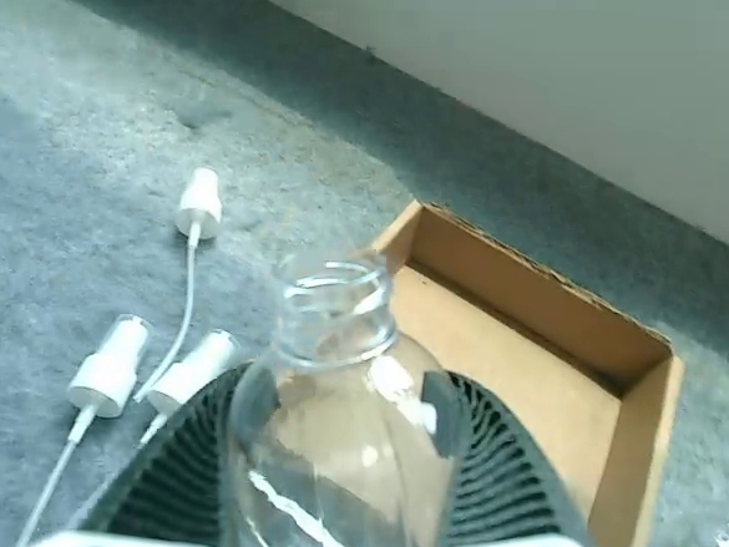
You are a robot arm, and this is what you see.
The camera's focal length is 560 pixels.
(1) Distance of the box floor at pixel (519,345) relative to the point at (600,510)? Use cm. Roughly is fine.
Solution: It comes to 9 cm.
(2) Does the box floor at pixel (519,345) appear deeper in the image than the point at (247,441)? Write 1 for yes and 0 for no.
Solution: 1
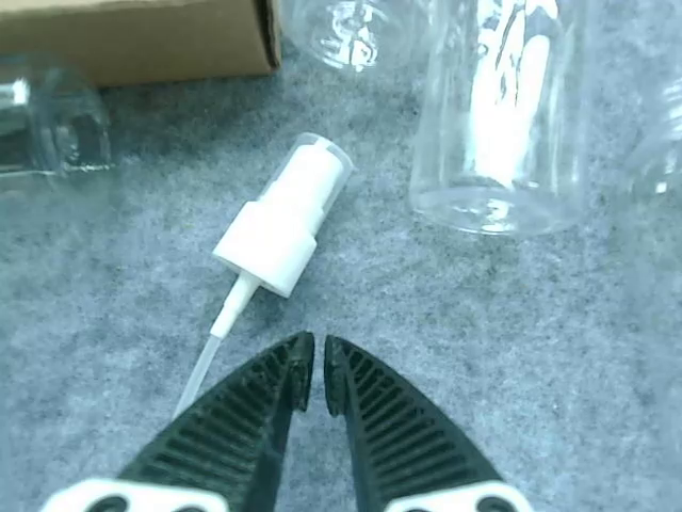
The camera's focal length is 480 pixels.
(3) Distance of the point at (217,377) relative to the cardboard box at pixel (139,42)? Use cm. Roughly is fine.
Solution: It comes to 9 cm.
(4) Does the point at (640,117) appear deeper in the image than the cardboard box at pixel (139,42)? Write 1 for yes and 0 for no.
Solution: 1
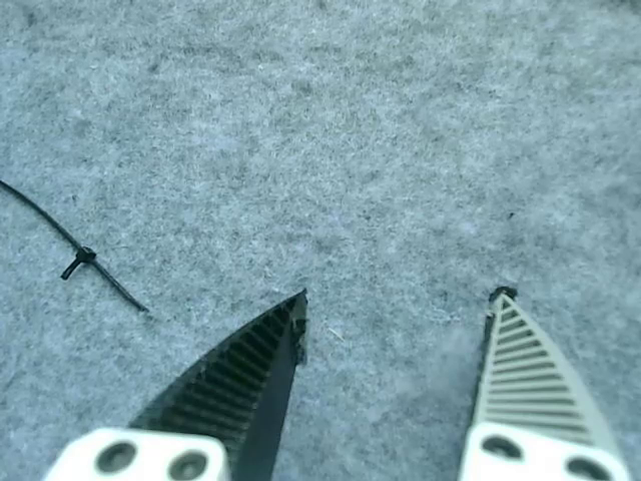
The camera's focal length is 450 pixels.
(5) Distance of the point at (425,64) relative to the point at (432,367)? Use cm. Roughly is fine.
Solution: It comes to 10 cm.
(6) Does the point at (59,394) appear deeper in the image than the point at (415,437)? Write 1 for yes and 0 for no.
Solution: 1
